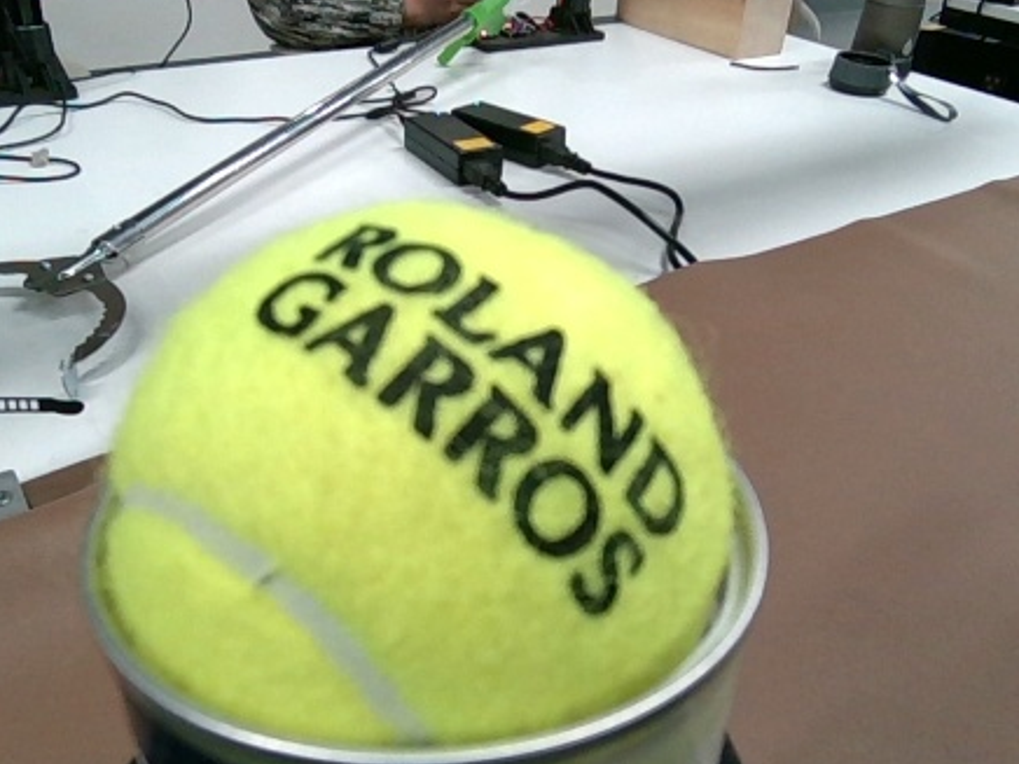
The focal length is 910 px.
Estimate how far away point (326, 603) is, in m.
0.078
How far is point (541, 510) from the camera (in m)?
0.080
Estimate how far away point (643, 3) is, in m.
1.245
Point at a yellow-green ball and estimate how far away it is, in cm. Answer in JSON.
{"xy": [419, 508], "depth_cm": 7.8}
